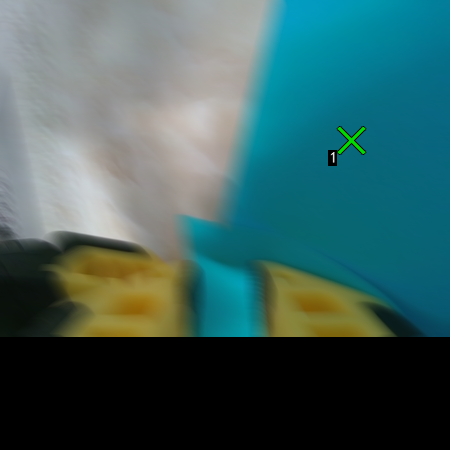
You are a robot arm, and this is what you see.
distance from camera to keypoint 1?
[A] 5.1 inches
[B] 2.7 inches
B

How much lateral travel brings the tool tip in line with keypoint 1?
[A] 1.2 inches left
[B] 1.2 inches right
B

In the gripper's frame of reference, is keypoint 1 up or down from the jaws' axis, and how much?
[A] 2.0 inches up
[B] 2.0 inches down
A

